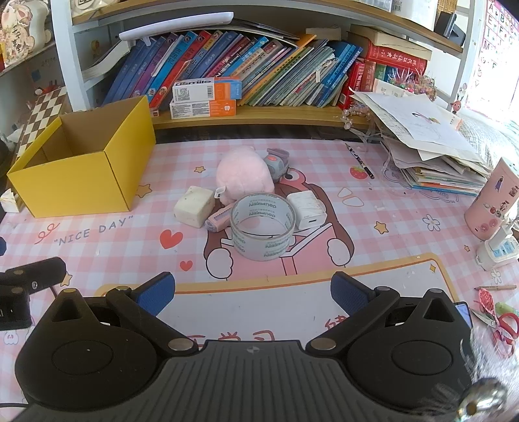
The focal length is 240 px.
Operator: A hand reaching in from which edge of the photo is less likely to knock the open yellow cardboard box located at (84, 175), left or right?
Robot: right
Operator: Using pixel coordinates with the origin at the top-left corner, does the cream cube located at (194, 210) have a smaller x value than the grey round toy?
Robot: yes
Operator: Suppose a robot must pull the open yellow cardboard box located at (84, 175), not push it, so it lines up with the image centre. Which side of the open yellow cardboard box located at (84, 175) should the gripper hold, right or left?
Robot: right
